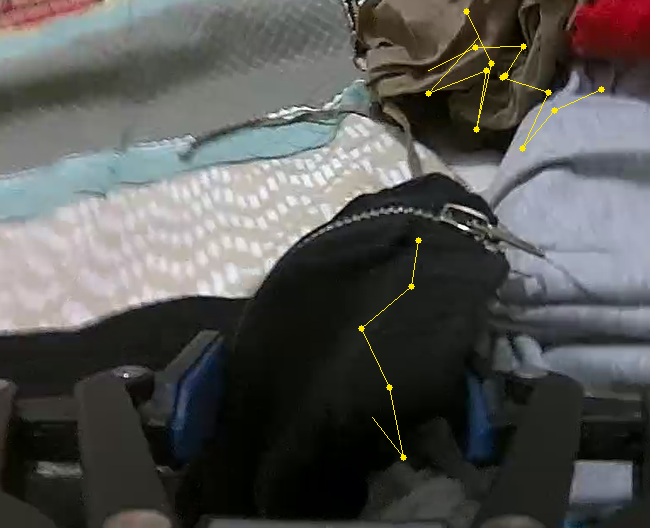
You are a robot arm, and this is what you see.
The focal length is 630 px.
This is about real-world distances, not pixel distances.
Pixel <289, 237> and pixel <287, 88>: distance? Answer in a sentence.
Pixel <287, 88> lies at a distance from pixel <289, 237> of about 30.1 centimetres.

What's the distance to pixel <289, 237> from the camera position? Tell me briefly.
The distance between the lens and pixel <289, 237> is 37.3 centimetres.

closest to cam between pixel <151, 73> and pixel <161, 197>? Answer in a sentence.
Measured from the camera, the closer of pixel <151, 73> and pixel <161, 197> is pixel <161, 197>.

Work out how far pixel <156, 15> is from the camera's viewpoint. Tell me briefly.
By my estimate, pixel <156, 15> is 65.5 centimetres from the camera.

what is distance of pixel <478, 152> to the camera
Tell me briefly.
Pixel <478, 152> lies at roughly 39.9 centimetres from the camera.

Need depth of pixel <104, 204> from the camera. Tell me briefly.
The z-distance from the camera to pixel <104, 204> is 46.7 centimetres.

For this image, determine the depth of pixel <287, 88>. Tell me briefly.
Along the camera's viewing axis, pixel <287, 88> is 62.5 centimetres out.

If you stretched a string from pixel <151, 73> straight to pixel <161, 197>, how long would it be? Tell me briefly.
Pixel <151, 73> and pixel <161, 197> are 25.2 centimetres apart.

